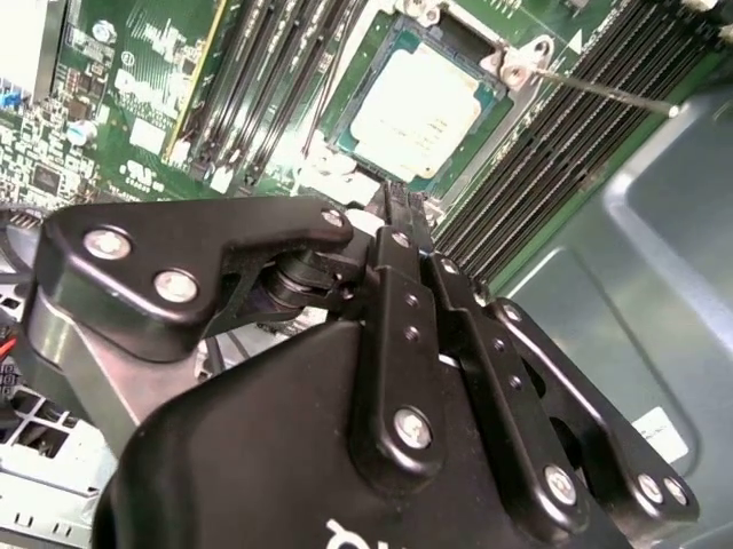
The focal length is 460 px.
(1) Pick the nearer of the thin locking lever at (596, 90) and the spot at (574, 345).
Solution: The thin locking lever at (596, 90)
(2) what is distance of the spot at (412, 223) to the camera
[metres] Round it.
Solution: 0.15 metres
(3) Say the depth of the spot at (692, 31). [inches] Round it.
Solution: 6 inches
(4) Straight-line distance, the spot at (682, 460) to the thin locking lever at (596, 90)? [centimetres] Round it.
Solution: 11 centimetres
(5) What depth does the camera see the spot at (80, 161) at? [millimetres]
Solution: 205 millimetres
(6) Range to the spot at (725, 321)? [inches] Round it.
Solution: 5 inches
